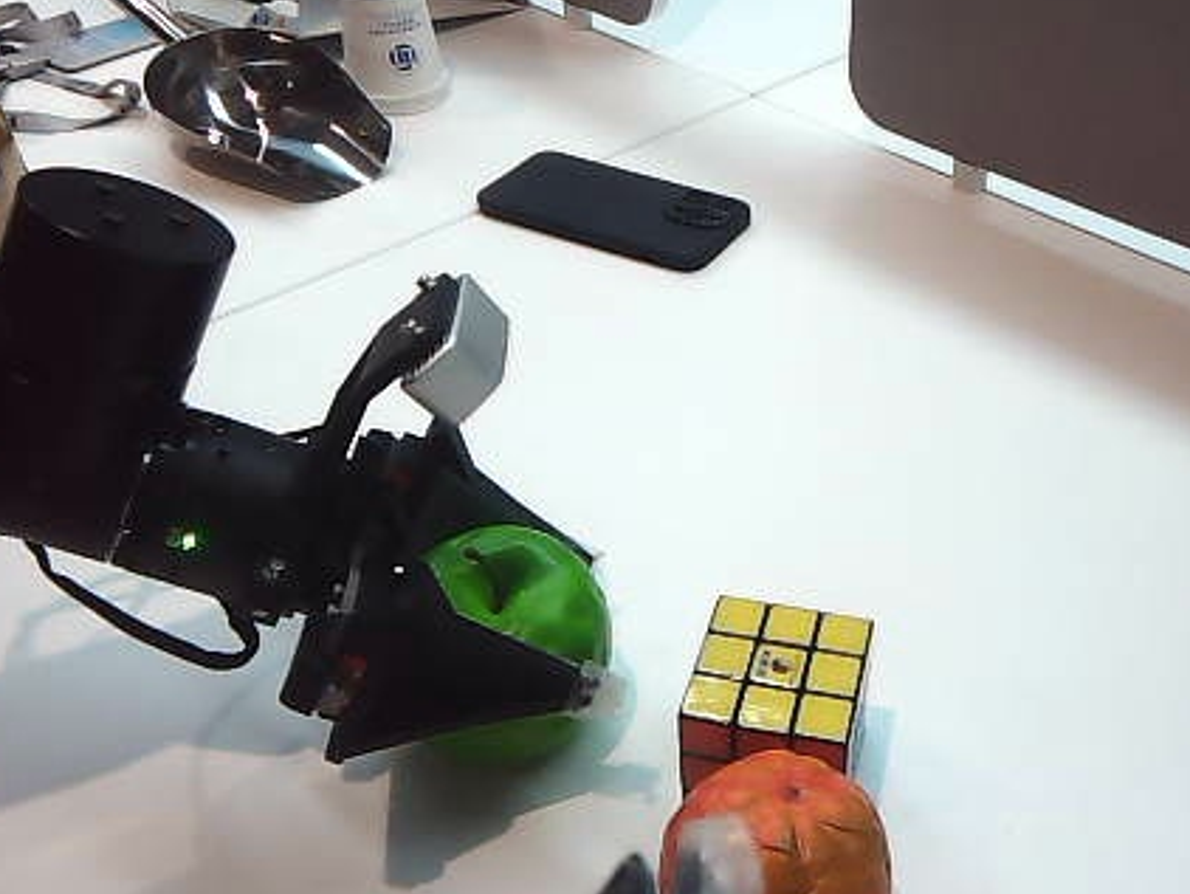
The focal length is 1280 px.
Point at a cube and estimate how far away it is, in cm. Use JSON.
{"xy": [776, 681], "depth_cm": 43.2}
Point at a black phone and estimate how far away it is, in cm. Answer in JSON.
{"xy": [607, 207], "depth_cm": 79.5}
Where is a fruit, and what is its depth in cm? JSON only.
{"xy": [813, 822], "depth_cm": 37.5}
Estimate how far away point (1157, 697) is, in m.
0.503
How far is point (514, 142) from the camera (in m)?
0.889
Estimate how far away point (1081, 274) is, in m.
0.762
